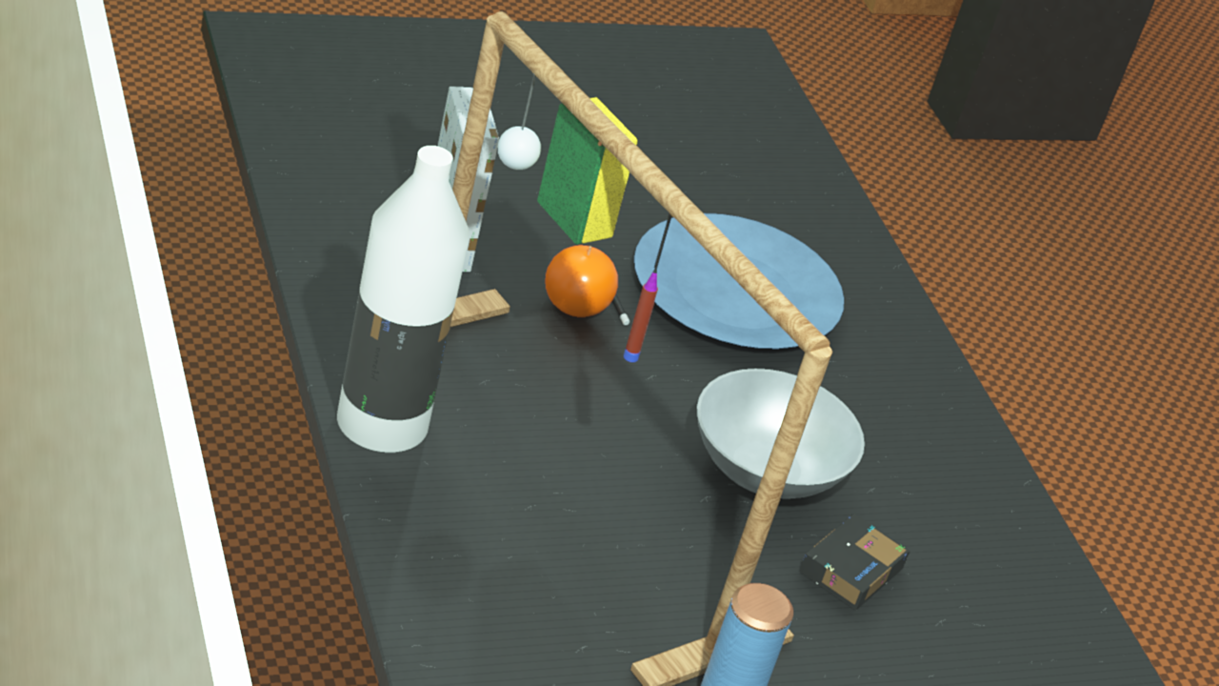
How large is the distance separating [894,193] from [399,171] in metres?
1.605

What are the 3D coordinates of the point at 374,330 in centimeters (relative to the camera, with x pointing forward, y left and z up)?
(199.9, 21.3, 1.2)

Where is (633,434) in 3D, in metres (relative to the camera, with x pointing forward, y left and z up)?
(2.178, -0.024, -0.091)

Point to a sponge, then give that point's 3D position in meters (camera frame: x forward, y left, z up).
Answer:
(583,179), at (1.970, 0.023, 0.146)

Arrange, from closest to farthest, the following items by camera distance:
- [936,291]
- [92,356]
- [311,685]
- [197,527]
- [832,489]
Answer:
[197,527]
[92,356]
[832,489]
[311,685]
[936,291]

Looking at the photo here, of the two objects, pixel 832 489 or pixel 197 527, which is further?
pixel 832 489

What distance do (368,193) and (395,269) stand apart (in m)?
0.461

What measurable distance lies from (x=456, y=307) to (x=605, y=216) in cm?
31.0

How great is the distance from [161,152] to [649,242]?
52.82 inches

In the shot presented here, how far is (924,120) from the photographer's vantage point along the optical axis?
4084mm

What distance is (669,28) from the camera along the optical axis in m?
2.814

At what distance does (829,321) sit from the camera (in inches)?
93.09

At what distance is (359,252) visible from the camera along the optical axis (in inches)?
91.05

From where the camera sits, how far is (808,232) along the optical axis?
99.22 inches

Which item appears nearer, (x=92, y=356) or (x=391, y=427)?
(x=92, y=356)

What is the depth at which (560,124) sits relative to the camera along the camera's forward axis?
1.983 m

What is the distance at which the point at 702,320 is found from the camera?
2329 mm

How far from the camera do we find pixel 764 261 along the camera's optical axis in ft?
8.031

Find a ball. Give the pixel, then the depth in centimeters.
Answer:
(519, 148), 202.9 centimeters
